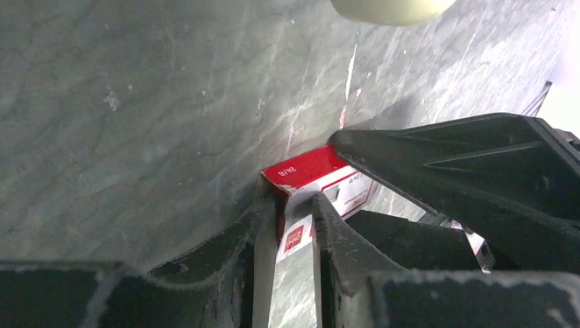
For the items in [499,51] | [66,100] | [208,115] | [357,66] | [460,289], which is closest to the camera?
[460,289]

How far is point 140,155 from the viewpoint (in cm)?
9.8

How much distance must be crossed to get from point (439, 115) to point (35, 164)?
24.6 cm

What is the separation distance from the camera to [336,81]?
14.7cm

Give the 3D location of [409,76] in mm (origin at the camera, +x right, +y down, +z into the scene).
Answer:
(63, -46, 194)

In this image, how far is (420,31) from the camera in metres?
0.177

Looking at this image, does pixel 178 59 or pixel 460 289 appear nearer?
pixel 460 289

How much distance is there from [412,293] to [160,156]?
0.278 ft

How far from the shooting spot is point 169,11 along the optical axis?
0.084 m

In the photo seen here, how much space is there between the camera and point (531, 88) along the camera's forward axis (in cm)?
52.3

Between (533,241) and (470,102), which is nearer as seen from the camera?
(533,241)

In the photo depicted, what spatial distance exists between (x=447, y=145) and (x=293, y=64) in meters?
0.078

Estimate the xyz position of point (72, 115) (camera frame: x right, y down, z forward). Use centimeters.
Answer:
(-4.5, -1.0, 8.1)

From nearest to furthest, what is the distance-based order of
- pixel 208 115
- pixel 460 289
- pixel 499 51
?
pixel 460 289 → pixel 208 115 → pixel 499 51

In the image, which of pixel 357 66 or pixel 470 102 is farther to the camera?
pixel 470 102

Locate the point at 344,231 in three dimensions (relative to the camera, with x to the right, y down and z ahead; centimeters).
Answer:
(1.5, 1.8, 10.0)

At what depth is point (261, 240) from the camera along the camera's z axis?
107 mm

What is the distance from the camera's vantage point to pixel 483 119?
15.5cm

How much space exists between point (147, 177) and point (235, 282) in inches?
1.77

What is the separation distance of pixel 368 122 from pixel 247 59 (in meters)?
0.092

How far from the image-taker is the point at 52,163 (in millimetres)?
83

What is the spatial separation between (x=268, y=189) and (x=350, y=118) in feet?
0.170

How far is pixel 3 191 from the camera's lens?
0.258 feet
